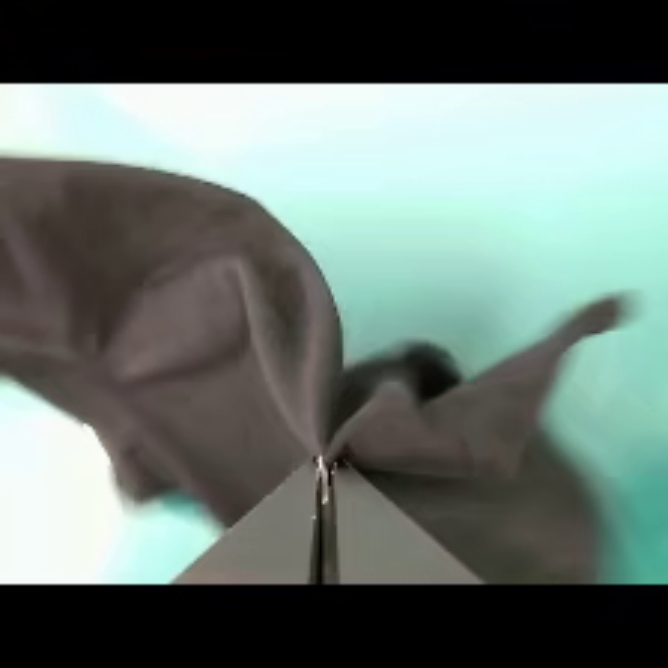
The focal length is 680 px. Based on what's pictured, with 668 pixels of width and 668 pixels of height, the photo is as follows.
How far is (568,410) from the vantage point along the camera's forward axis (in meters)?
0.360

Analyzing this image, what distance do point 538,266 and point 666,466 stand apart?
0.125m

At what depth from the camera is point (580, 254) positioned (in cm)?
37.6

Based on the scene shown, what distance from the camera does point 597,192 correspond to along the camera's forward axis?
0.378m

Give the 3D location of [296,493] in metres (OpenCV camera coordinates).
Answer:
(0.001, 0.025, 0.141)

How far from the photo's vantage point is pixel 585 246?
0.376 metres

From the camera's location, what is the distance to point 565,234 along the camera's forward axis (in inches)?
15.07

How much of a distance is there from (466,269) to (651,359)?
113mm

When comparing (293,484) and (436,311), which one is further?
(436,311)

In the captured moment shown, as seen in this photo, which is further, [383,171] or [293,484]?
[383,171]

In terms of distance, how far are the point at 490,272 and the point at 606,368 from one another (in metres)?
0.086

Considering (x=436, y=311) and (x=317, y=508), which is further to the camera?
(x=436, y=311)

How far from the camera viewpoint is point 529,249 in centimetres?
39.2

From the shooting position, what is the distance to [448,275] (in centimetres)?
41.4

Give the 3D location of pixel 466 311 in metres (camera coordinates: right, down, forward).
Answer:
(0.104, -0.035, 0.401)

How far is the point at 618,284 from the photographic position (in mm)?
363

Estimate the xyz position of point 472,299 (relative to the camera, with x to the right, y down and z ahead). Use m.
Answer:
(0.107, -0.042, 0.401)

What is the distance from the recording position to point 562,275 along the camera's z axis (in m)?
0.378

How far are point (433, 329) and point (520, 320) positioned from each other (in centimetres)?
4.9

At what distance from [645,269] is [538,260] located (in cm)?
5.5

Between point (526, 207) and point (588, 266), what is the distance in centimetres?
5.3
